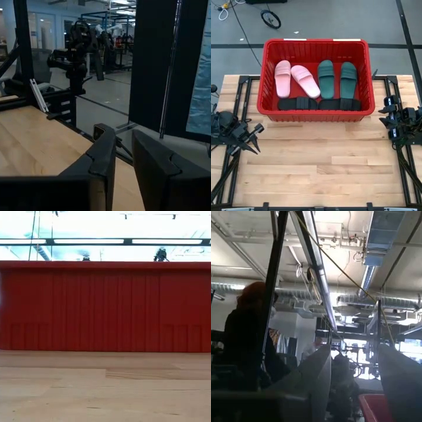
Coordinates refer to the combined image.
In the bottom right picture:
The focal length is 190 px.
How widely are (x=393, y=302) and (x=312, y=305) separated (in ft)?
6.300

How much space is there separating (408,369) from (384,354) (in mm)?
20

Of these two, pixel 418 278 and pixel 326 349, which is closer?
pixel 326 349

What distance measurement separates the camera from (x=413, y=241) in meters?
2.519

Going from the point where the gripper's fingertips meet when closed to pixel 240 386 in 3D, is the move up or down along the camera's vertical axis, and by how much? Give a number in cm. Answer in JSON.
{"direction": "down", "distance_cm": 26.5}

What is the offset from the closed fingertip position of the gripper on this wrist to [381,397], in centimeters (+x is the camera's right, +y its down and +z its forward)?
(18.2, 23.6, 46.7)

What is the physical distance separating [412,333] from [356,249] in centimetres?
311.0

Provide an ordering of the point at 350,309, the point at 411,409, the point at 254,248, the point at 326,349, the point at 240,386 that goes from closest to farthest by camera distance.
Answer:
the point at 411,409 < the point at 326,349 < the point at 240,386 < the point at 254,248 < the point at 350,309

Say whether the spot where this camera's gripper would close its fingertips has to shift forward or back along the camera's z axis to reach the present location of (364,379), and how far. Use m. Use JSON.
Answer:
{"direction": "forward", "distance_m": 1.210}

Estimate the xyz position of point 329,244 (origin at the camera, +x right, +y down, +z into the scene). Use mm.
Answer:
(179, -980, 2596)

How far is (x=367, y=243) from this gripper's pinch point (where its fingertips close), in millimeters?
2407

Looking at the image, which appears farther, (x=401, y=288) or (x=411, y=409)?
(x=401, y=288)

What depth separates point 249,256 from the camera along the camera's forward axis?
11.328ft

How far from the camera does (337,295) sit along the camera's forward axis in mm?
4064

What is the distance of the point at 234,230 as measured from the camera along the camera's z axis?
2.868 meters

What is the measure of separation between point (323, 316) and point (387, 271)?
202.4cm

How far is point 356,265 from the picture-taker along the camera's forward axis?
127.37 inches

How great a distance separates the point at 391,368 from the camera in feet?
0.268

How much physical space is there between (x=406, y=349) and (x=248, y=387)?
4.542 m

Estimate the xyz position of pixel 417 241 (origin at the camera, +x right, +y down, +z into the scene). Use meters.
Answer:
(1.414, -1.055, 2.518)

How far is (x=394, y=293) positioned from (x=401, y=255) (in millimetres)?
1146

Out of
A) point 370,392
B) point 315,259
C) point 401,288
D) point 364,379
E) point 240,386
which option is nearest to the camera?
point 240,386

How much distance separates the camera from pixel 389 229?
6.379 ft

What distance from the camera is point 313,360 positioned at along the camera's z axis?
8.3 cm

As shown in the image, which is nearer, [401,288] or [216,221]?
[216,221]

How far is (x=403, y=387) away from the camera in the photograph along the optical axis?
0.233ft

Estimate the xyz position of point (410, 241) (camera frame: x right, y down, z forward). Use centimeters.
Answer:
(131.7, -106.4, 253.4)
